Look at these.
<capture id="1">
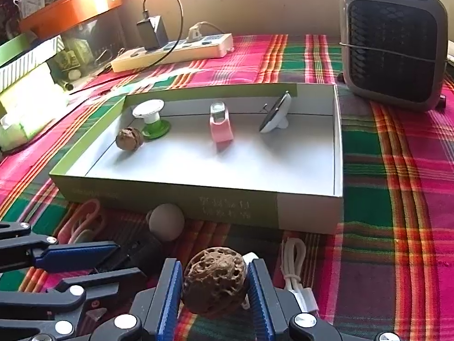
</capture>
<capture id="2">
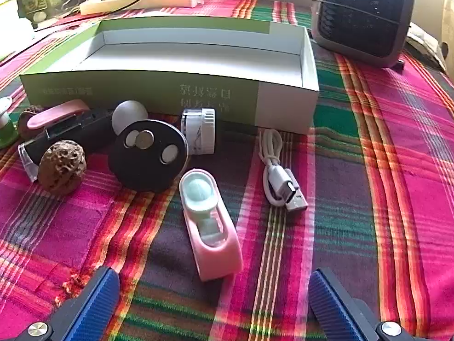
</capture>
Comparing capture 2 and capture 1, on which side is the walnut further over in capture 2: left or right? left
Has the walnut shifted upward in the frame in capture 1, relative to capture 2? no
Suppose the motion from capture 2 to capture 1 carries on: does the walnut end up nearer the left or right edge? right
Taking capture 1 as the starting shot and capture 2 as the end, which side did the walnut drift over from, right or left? right
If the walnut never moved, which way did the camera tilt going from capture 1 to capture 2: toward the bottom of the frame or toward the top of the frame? toward the bottom of the frame
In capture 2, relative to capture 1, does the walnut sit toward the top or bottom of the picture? top
